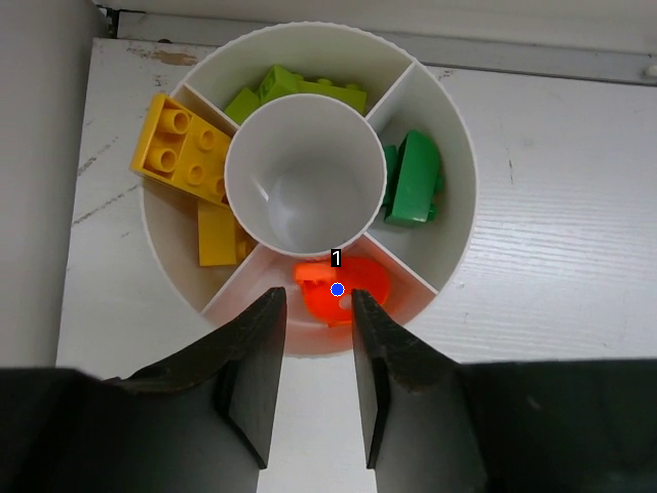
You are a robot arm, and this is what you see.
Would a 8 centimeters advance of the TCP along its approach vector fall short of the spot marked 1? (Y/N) N
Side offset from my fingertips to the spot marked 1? right by 1.0 centimeters
